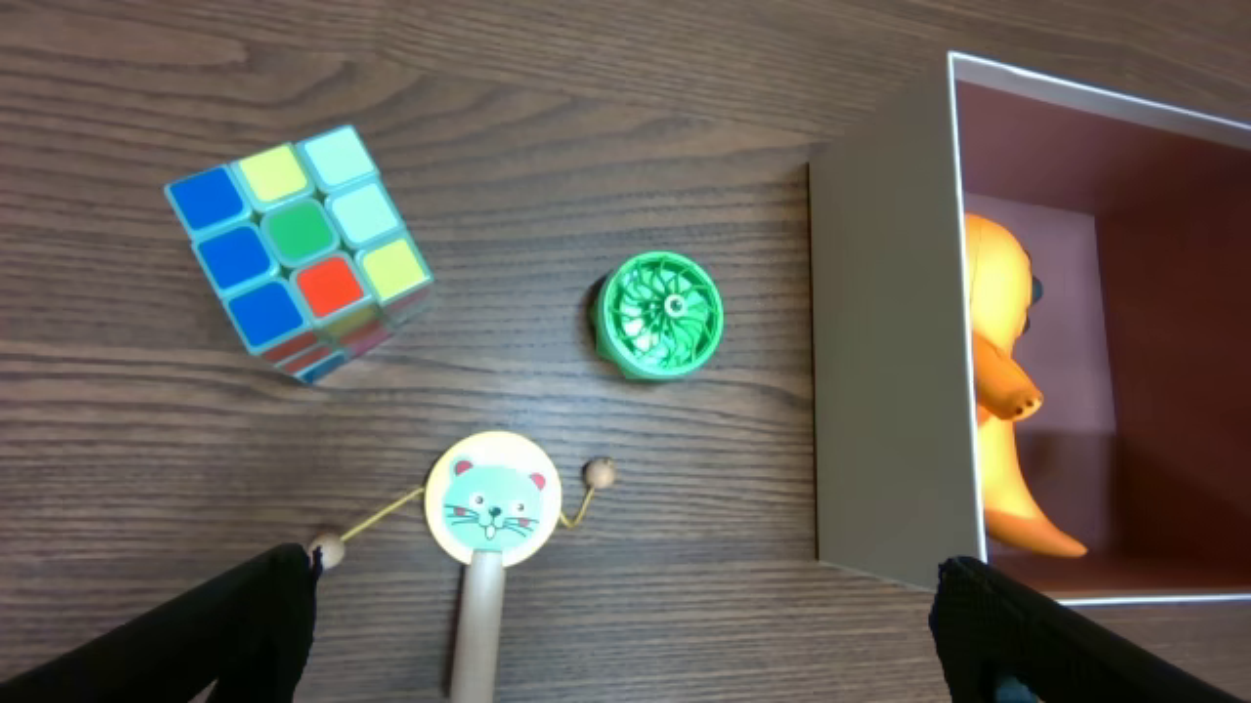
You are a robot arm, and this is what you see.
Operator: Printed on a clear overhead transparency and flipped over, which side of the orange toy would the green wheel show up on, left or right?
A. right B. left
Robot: A.
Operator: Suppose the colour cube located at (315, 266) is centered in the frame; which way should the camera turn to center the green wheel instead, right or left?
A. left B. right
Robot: B.
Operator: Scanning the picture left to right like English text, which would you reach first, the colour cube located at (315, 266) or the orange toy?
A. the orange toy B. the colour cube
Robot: B.
